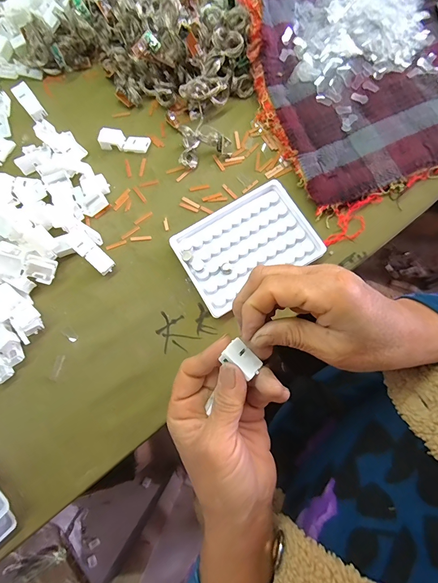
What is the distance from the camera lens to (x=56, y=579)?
1.029 feet

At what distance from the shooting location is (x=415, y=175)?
344mm

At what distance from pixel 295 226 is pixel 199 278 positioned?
11.2 centimetres

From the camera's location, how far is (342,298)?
0.192 m

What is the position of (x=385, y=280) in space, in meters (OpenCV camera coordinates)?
(0.556, -0.037, 1.092)

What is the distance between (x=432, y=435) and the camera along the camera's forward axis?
0.724 ft

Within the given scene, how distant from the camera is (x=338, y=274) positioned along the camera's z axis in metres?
0.197

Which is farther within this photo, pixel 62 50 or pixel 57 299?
pixel 62 50

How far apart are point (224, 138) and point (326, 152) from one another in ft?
0.359

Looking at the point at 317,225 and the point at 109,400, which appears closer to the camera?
the point at 109,400

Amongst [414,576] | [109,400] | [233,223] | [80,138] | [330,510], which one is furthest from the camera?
[80,138]

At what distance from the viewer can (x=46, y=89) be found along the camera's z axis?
1.273 feet

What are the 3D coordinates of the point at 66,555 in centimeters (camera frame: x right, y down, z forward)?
(-15.0, 26.0, 32.2)

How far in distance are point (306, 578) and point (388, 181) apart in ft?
1.139

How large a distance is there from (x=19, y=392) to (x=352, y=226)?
0.368 meters

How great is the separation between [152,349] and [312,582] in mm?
210

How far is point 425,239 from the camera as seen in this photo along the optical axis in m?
1.109

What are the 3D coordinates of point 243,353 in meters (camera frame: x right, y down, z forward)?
(0.017, 0.044, 0.230)

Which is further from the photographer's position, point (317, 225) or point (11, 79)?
point (11, 79)

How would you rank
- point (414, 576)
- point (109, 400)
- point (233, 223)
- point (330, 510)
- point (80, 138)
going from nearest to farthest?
point (414, 576) < point (330, 510) < point (109, 400) < point (233, 223) < point (80, 138)

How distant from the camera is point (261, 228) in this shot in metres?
0.337

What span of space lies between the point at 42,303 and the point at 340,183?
326mm

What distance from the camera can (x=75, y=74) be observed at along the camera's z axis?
39.7cm
